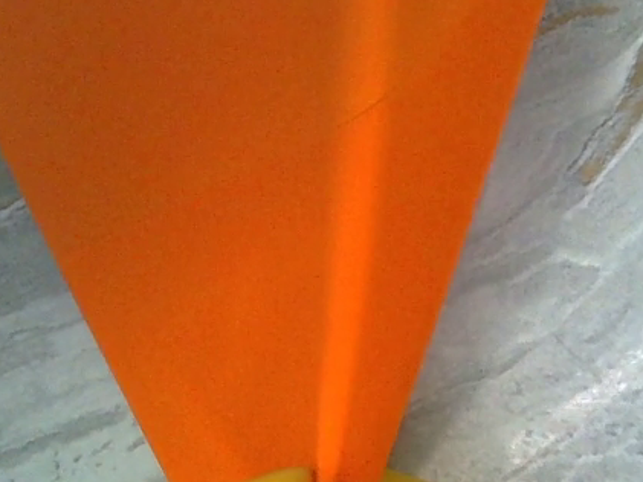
Input: Distance of the surface at (500, 253) from the lens?
Output: 9.1 centimeters from the camera.
Input: What's the depth to the surface at (20, 170)?
Output: 9.1 centimeters, roughly.
Input: Tell me the distance between the camera and the surface at (64, 6).
Output: Estimated at 8.7 centimeters.
Input: Work out how far the surface at (558, 270) is from the camera's viewpoint.
Output: About 9.1 centimeters.
Input: Tell me how far into the scene the surface at (115, 328) sits, measured from the camera.
Output: 9.0 centimeters.
Input: Distance of the surface at (51, 243) from the lens?
Output: 9.1 centimeters from the camera.
Input: Find the distance between the surface at (161, 107) and the camera.
Output: The depth is 8.7 centimeters.
